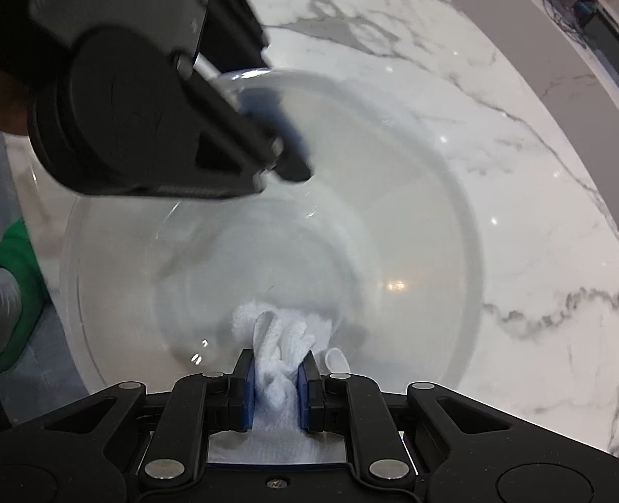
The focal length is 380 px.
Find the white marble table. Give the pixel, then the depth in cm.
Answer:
(510,169), 33.1 cm

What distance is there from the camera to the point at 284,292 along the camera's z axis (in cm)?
21.2

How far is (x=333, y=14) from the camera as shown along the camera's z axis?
1.086 feet

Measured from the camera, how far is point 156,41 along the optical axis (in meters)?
0.086

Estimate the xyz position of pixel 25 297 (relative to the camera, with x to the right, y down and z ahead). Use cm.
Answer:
(-39.7, 6.1, 42.7)

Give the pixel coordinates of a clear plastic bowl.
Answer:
[383,210]

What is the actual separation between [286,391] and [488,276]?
21.6 cm

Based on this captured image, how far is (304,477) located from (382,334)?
0.575 ft

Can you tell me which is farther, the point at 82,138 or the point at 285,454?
the point at 285,454

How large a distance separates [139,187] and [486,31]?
59.78 inches

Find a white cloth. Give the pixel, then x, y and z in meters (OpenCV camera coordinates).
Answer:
[280,338], at (-0.010, 0.031, 0.132)

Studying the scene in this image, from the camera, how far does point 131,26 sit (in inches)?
3.05

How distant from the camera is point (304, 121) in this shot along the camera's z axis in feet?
0.549

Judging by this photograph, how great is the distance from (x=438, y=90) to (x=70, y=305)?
0.352 metres

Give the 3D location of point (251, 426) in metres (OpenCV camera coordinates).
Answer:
(-0.016, 0.050, 0.101)

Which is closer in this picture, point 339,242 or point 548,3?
point 339,242

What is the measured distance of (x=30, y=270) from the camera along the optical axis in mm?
438

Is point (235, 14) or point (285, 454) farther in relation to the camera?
point (235, 14)

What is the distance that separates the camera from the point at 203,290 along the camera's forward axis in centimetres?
20.1

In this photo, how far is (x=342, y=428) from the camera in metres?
0.095
